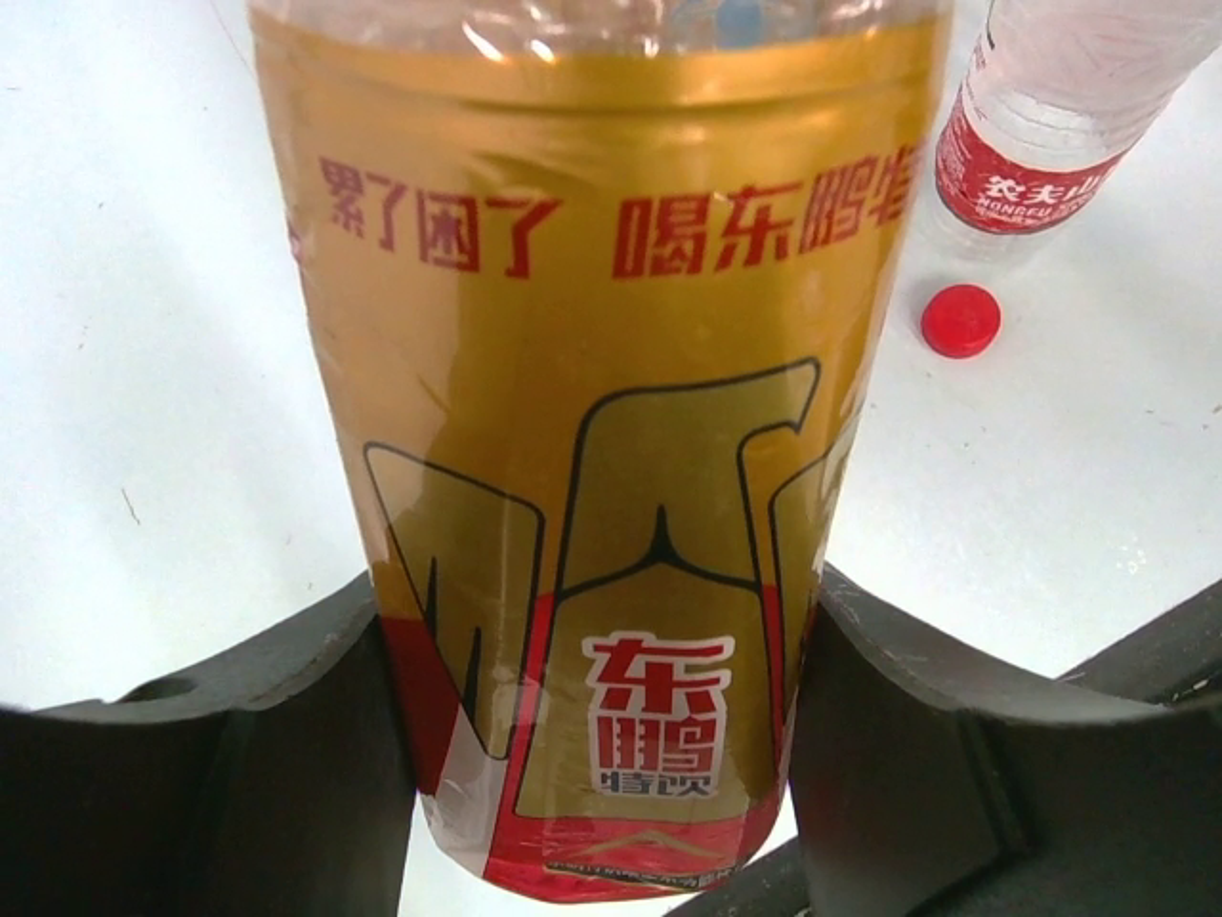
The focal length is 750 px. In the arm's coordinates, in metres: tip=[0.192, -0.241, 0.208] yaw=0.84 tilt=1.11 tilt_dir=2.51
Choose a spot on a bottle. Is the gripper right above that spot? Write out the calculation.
Bottle: at (1072, 77)
Where the gripper would land: (608, 552)
Offset right in the picture ≈ 0.131 m
Offset up in the picture ≈ 0.147 m
Picture right, in the arm's axes = (cos(yaw), sin(yaw)) = (cos(0.84), sin(0.84)) = (0.667, 0.745)
Picture up, in the arm's axes = (-sin(yaw), cos(yaw)) = (-0.745, 0.667)
Move = offset right × picture right + offset up × picture up = 0.131 × (0.667, 0.745) + 0.147 × (-0.745, 0.667) = (-0.022, 0.196) m
Target = tip + move = (0.192, -0.241) + (-0.022, 0.196) = (0.170, -0.045) m
Length of the move = √((-0.022)² + 0.196²) = 0.197 m
Lined up (within 0.02 m)? 0.197 ≥ 0.02, so no
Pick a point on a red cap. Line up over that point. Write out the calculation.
Red cap: at (961, 323)
Where the gripper would land: (608, 552)
Offset right in the picture ≈ 0.122 m
Offset up in the picture ≈ 0.116 m
Picture right, in the arm's axes = (cos(yaw), sin(yaw)) = (cos(0.84), sin(0.84)) = (0.667, 0.745)
Picture up, in the arm's axes = (-sin(yaw), cos(yaw)) = (-0.745, 0.667)
Move = offset right × picture right + offset up × picture up = 0.122 × (0.667, 0.745) + 0.116 × (-0.745, 0.667) = (-0.005, 0.168) m
Target = tip + move = (0.192, -0.241) + (-0.005, 0.168) = (0.187, -0.073) m
Length of the move = √((-0.005)² + 0.168²) = 0.168 m
Already lined up (within 0.02 m)? 0.168 ≥ 0.02, so no
